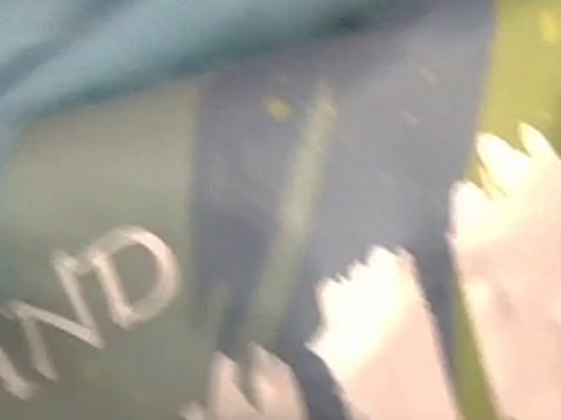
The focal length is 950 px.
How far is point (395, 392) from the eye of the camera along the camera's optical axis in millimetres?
154

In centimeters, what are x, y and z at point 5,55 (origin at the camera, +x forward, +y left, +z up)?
(17.9, 4.8, 2.6)

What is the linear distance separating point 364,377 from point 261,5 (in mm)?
80

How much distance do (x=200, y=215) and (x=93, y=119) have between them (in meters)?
0.025

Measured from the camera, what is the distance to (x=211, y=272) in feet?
0.527

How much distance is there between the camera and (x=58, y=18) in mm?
183

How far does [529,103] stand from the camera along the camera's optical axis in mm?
160

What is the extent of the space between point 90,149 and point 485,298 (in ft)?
0.230

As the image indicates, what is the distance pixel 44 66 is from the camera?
179mm

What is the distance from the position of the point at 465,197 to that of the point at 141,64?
0.221ft

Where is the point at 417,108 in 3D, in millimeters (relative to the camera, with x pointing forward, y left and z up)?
(160, -23, 17)

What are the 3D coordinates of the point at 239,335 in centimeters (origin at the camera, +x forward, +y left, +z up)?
(16.0, 0.6, -2.1)

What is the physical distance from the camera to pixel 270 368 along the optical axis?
0.521ft

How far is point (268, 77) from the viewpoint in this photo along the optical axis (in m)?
0.164

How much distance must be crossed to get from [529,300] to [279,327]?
4.2 centimetres

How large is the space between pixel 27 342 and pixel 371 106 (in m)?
0.071

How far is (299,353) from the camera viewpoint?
15.8 cm

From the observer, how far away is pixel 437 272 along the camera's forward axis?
0.516 feet
